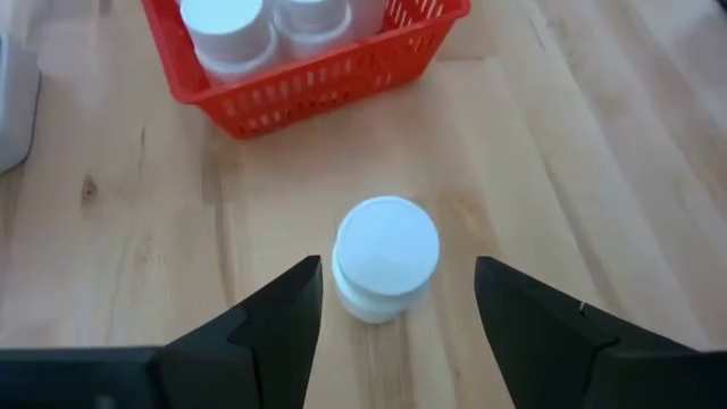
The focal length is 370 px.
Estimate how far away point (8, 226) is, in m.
0.210
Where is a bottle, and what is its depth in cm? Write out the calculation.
Location: (314, 22)
Endpoints: (278, 29), (351, 29)
Span in the image = 351 - 278 = 73 px
Physical span ≈ 3.8 cm
Depth = focal length × physical span / span in the image = 370 × 3.8 / 73 = 19.3 cm
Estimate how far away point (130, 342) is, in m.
0.189
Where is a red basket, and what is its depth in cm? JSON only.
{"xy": [256, 106], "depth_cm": 20.3}
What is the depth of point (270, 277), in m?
0.206
